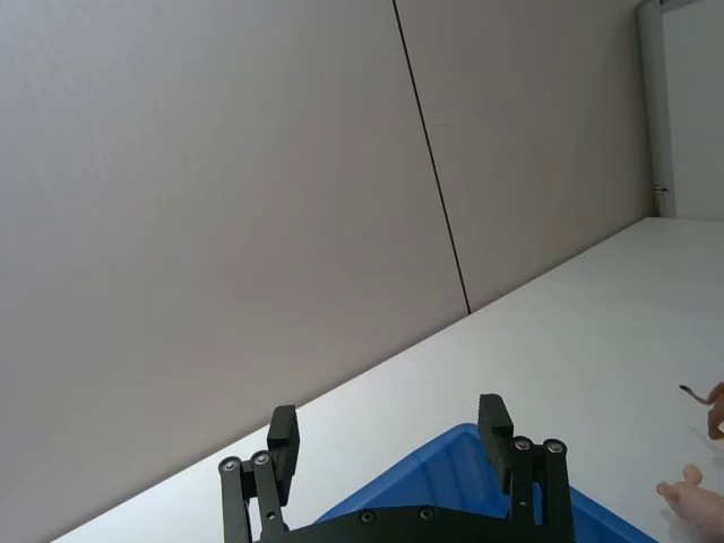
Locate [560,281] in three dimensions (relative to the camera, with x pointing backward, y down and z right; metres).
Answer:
(-0.676, 0.025, 0.299)

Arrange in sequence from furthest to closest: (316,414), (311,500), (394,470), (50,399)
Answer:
(316,414), (50,399), (311,500), (394,470)

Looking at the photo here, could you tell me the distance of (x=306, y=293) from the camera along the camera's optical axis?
540 mm

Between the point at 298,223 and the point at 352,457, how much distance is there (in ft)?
0.857

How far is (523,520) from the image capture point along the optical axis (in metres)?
0.131

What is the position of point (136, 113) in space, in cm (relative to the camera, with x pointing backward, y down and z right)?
(-43.1, -14.7, -22.1)

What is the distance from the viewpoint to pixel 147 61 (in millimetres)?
429

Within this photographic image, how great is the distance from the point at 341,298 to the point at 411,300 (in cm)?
10.7

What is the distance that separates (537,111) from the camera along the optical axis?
67.0 centimetres

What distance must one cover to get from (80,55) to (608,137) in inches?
29.82

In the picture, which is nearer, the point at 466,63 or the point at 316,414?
the point at 316,414

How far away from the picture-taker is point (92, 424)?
1.474 feet

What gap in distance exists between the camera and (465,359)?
1.792 ft

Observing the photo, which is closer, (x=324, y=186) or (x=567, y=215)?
(x=324, y=186)

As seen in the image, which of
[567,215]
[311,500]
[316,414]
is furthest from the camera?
[567,215]

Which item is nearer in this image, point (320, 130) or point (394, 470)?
point (394, 470)

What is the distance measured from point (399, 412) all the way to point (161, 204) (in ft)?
1.092

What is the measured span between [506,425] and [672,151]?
806 millimetres

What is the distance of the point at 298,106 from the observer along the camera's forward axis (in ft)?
1.652

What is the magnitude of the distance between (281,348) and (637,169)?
2.315ft

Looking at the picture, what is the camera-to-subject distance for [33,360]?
418mm

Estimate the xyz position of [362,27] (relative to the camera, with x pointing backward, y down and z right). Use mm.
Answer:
(-527, -282, -1)

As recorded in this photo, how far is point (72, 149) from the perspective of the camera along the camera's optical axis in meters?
0.410
